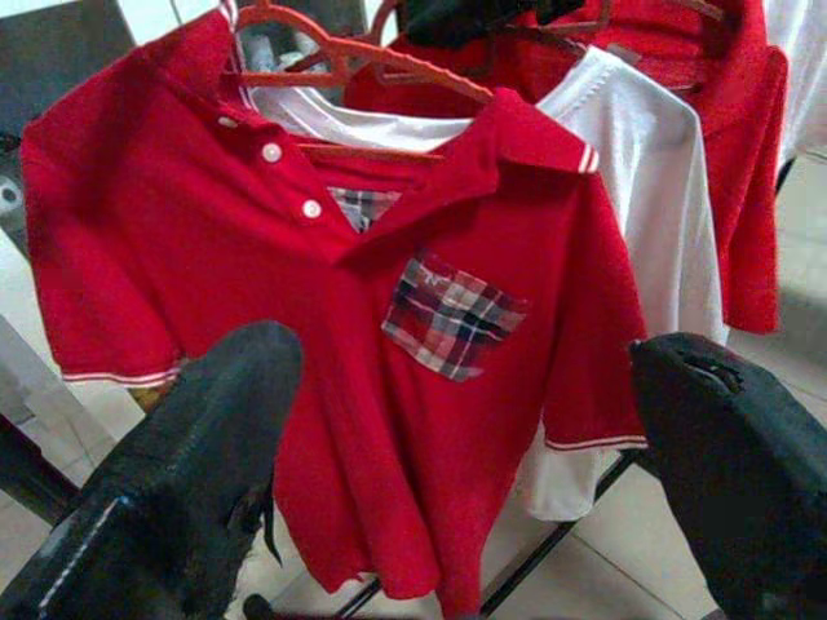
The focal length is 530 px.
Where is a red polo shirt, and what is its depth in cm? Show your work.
Position in the image: (389, 324)
Endpoints: (101, 73), (535, 431)
Size in pixels = sqrt((535 - 101)^2 + (431 - 73)^2) = 563 px
Real size: about 40.2 cm
Distance from the camera = focal length * real size / size in pixels = 530 * 40.2 / 563 = 37.8 cm
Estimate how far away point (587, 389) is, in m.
0.383
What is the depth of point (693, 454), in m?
0.082
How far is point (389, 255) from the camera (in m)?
0.349
